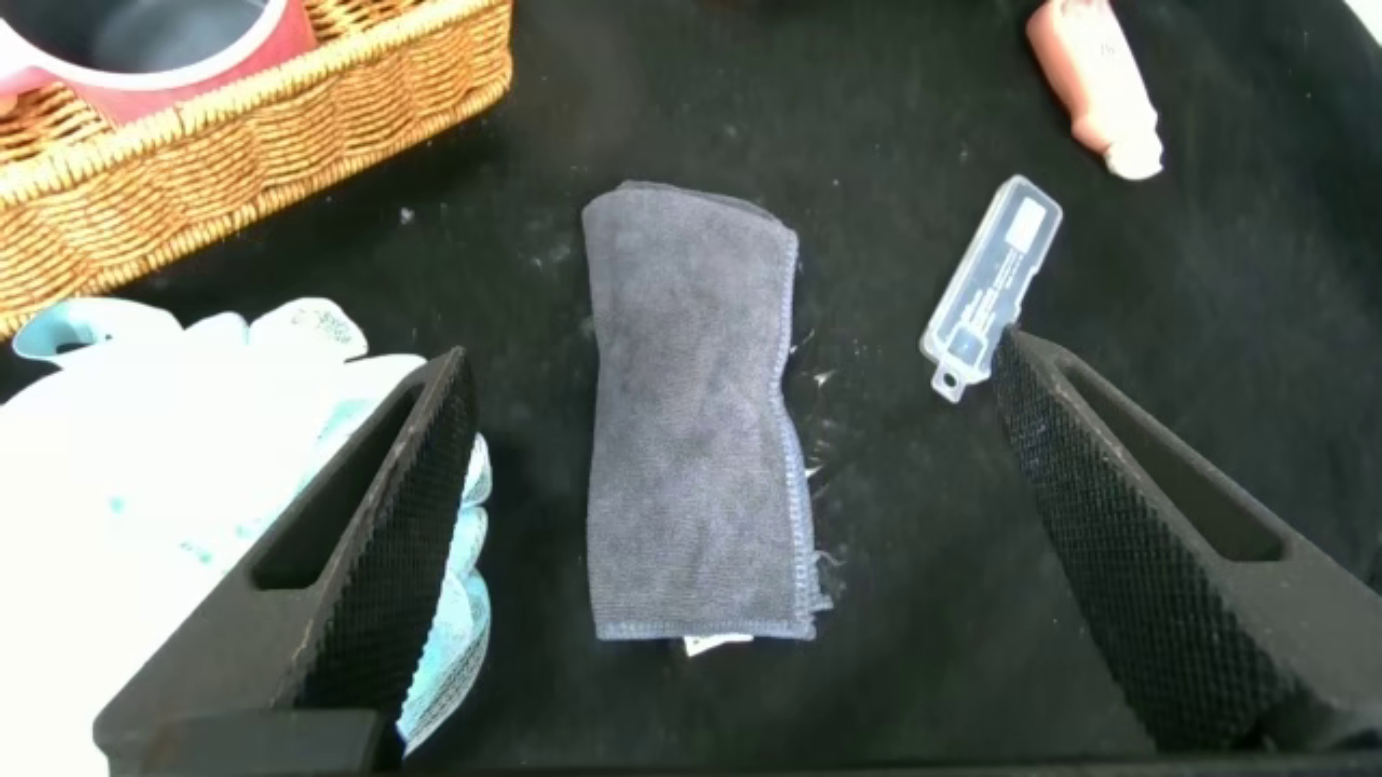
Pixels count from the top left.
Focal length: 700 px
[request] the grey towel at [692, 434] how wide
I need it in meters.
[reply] Around 0.079 m, I'd say.
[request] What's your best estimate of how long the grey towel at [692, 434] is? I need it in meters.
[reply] Estimated 0.173 m.
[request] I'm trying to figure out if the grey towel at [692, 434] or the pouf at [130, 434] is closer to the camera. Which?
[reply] I'd say the pouf.
